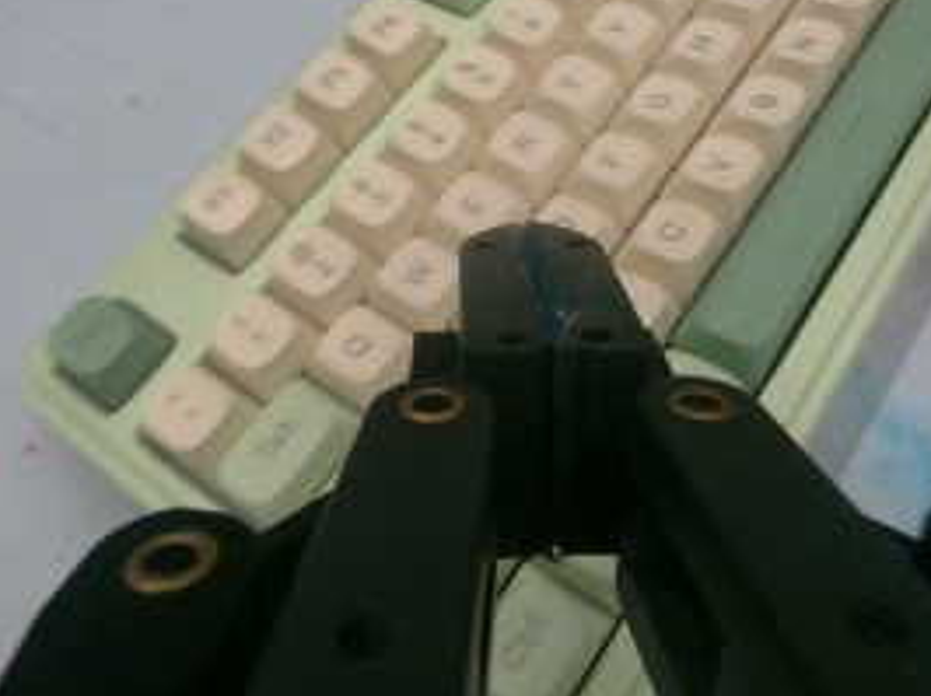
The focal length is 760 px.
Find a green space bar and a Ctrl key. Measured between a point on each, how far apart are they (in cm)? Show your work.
Green space bar: pixel (736, 327), depth ≈ 13.7 cm
Ctrl key: pixel (110, 344), depth ≈ 14.8 cm
Difference across the image ≈ 11.9 cm
Depth difference = 14.8 − 13.7 = 1.1 cm
Distance = √(difference across the image² + depth difference²) = √(11.9² + 1.1²) = 12.0 cm
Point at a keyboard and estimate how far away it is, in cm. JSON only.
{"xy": [701, 89], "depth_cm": 16.3}
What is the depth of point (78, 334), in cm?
14.9
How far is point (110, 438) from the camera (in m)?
0.149
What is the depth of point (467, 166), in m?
0.164
